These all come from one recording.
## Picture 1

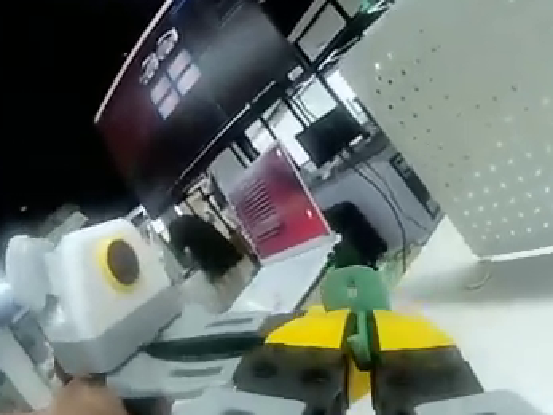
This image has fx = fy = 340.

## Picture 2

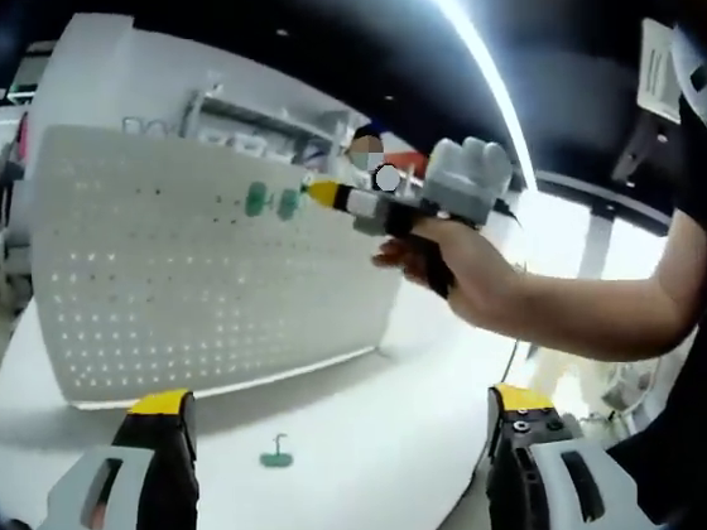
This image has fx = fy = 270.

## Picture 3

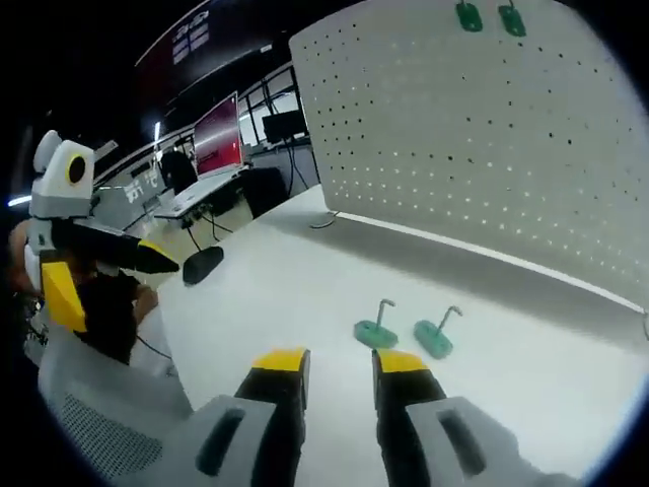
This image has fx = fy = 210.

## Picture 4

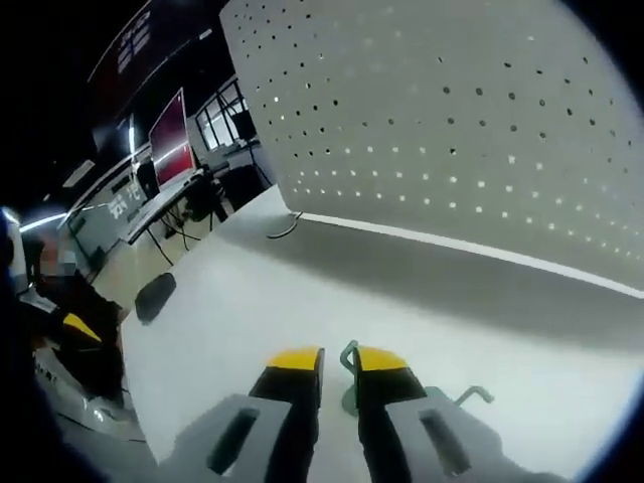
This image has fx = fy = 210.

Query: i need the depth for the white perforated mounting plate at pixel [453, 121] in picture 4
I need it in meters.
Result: around 0.12 metres
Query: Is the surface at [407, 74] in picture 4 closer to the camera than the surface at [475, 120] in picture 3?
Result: yes
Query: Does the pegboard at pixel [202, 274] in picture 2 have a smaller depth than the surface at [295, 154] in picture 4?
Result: no
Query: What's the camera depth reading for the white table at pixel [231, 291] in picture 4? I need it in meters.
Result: around 0.24 metres
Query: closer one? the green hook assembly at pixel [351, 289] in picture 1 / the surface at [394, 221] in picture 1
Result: the green hook assembly at pixel [351, 289] in picture 1
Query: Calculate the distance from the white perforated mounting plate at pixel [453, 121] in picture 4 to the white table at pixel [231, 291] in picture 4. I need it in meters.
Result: around 0.29 metres
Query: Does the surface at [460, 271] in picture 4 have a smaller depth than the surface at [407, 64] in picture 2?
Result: yes
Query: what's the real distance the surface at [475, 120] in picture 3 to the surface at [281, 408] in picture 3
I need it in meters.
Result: around 0.29 metres
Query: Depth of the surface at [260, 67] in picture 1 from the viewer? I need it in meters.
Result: around 0.60 metres
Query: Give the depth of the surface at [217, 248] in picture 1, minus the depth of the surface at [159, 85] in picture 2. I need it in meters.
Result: 2.54 metres
